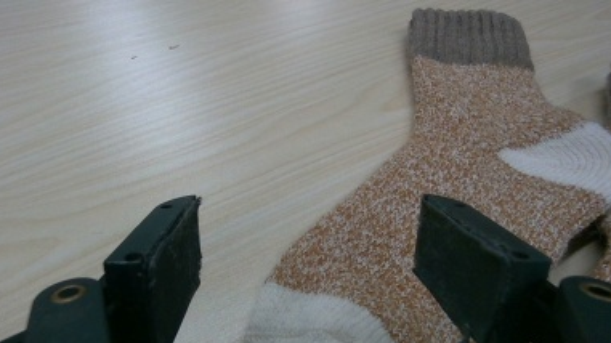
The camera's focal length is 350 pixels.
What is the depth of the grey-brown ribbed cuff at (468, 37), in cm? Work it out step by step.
Physical size: about 8.6 cm
Endpoints: (409, 33), (526, 41)
Size in the image = sqrt((526 - 409)^2 + (41 - 33)^2) = 117 px
Depth = focal length * physical size / size in the image = 350 * 8.6 / 117 = 25.7 cm
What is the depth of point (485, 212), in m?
0.17
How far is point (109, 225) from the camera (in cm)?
17.8
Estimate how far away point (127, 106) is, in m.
0.24
